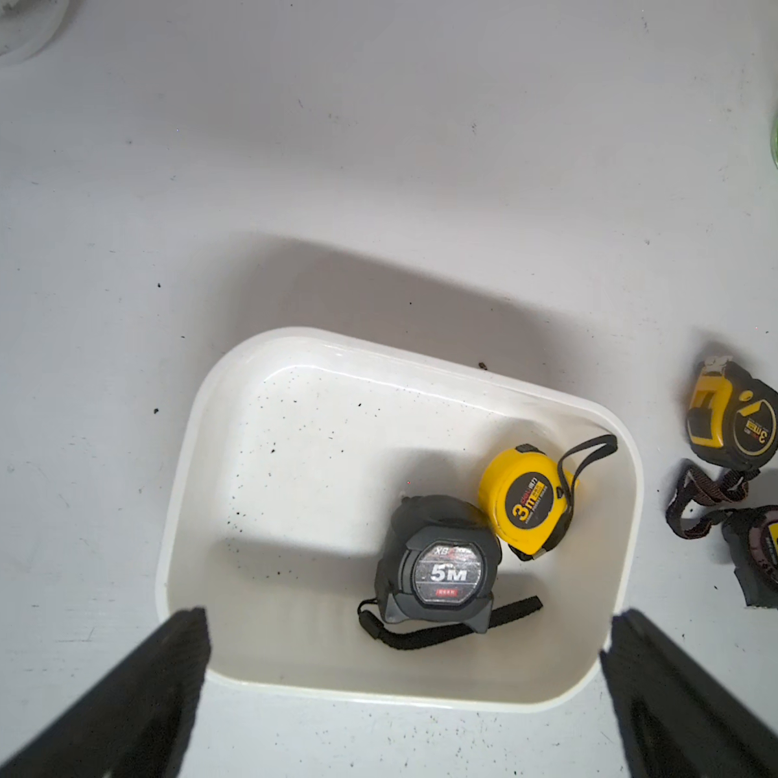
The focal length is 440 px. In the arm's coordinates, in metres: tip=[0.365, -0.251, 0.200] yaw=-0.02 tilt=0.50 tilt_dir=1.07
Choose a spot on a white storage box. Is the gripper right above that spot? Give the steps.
White storage box: at (331, 425)
Where the gripper would land: (336, 456)
Error right in the image ≈ -0.002 m
Error up in the image ≈ 0.018 m
Image right, in the arm's axes = (cos(yaw), sin(yaw)) = (cos(-0.02), sin(-0.02)) = (1.000, -0.020)
Image up, in the arm's axes = (-sin(yaw), cos(yaw)) = (0.020, 1.000)
Move = error right × image right + error up × image up = -0.002 × (1.000, -0.020) + 0.018 × (0.020, 1.000) = (-0.002, 0.018) m
Target = tip + move = (0.365, -0.251) + (-0.002, 0.018) = (0.363, -0.233) m
Distance to move = √((-0.002)² + 0.018²) = 0.018 m
Lined up (within 0.02 m)? 0.018 < 0.02, so yes
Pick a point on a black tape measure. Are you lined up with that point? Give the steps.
Black tape measure: at (443, 549)
Where the gripper would land: (336, 456)
Error right in the image ≈ 0.057 m
Error up in the image ≈ -0.044 m
Image right, in the arm's axes = (cos(yaw), sin(yaw)) = (cos(-0.02), sin(-0.02)) = (1.000, -0.020)
Image up, in the arm's axes = (-sin(yaw), cos(yaw)) = (0.020, 1.000)
Move = error right × image right + error up × image up = 0.057 × (1.000, -0.020) + (-0.044) × (0.020, 1.000) = (0.056, -0.045) m
Target = tip + move = (0.365, -0.251) + (0.056, -0.045) = (0.421, -0.296) m
Distance to move = √(0.056² + (-0.045)²) = 0.072 m
Lined up (within 0.02 m)? 0.072 ≥ 0.02, so no
